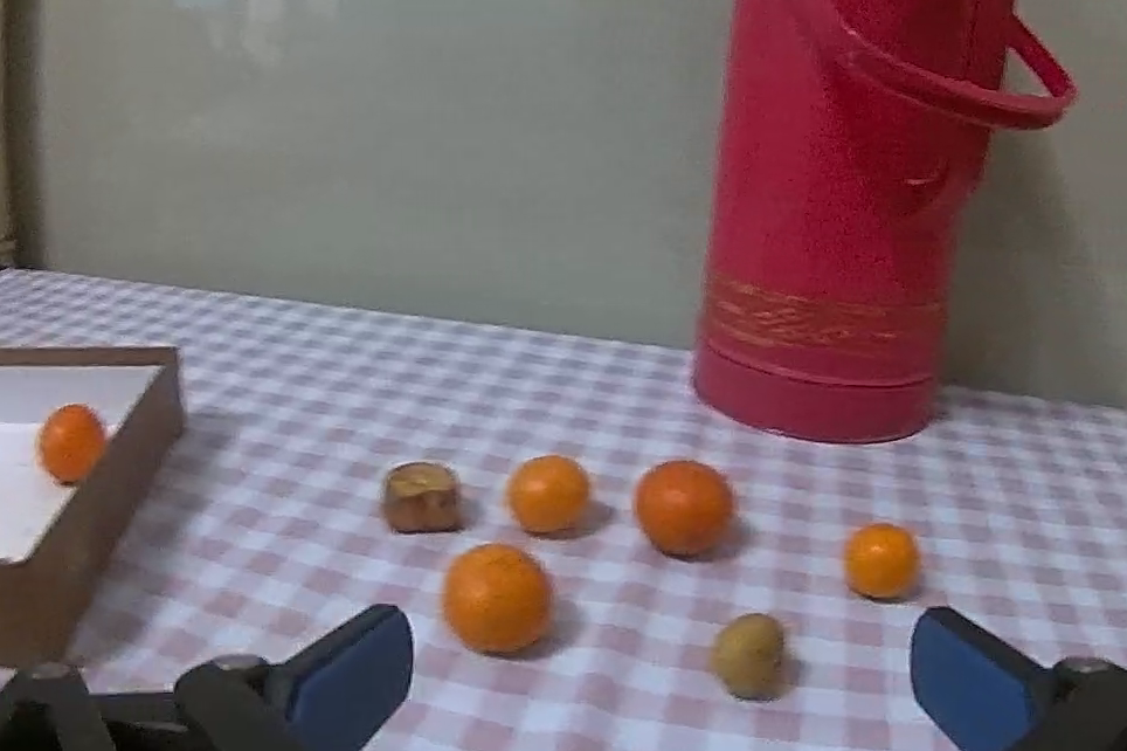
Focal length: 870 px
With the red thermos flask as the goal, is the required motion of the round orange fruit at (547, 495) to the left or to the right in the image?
right
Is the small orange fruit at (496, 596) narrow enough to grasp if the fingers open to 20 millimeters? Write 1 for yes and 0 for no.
0
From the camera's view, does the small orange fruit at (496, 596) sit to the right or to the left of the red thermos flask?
left
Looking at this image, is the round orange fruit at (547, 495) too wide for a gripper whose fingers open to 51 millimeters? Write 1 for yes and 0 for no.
0
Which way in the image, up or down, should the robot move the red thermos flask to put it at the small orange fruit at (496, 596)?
down
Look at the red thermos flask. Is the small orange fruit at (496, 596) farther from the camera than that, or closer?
closer
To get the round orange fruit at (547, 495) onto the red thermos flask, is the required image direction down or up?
up
